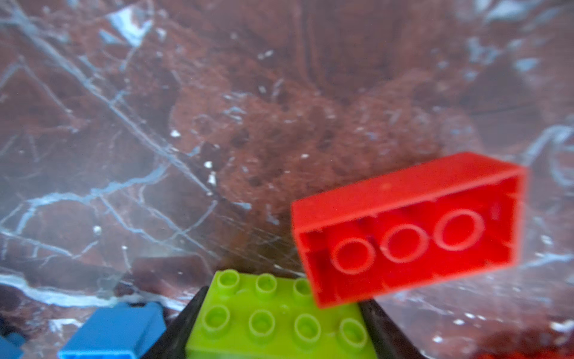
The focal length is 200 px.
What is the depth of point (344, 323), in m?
0.069
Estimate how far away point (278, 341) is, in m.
0.067
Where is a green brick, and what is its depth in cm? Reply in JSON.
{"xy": [260, 318], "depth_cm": 7.1}
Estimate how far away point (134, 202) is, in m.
0.085
